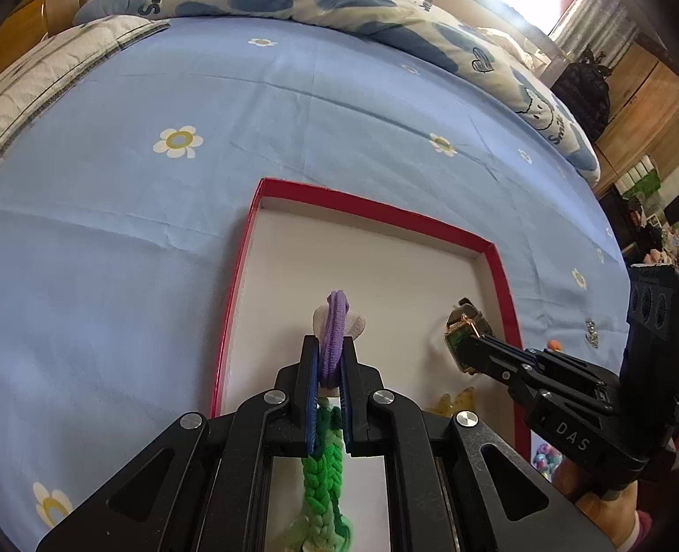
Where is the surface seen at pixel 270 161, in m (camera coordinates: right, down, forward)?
(-0.058, -0.097, 0.213)

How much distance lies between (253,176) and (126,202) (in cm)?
10.4

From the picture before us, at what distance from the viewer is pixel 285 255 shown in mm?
178

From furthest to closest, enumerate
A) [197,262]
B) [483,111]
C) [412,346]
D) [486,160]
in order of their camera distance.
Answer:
[483,111] > [486,160] > [412,346] > [197,262]

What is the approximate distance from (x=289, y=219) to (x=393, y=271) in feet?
0.280

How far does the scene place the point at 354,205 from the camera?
0.199 meters

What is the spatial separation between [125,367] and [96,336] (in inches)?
1.12

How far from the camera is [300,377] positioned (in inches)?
3.56

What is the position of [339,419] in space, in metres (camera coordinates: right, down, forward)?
(0.001, 0.065, 0.112)

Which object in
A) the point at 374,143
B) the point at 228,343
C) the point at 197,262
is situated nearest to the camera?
the point at 228,343

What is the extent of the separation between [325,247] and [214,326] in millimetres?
93

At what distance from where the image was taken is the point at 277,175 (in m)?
0.208

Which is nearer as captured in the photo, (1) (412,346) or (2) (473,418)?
(2) (473,418)

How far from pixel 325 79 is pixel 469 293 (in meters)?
0.334

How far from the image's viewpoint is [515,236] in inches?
11.65

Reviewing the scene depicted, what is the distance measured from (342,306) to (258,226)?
0.309 ft

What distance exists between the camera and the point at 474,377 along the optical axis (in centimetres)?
18.5

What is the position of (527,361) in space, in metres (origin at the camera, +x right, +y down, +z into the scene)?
(0.112, 0.050, 0.129)

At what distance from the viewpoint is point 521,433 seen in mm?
152

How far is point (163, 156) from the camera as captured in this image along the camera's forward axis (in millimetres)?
179

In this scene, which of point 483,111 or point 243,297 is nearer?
point 243,297

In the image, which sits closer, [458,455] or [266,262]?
[458,455]

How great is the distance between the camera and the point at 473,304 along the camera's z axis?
0.219m
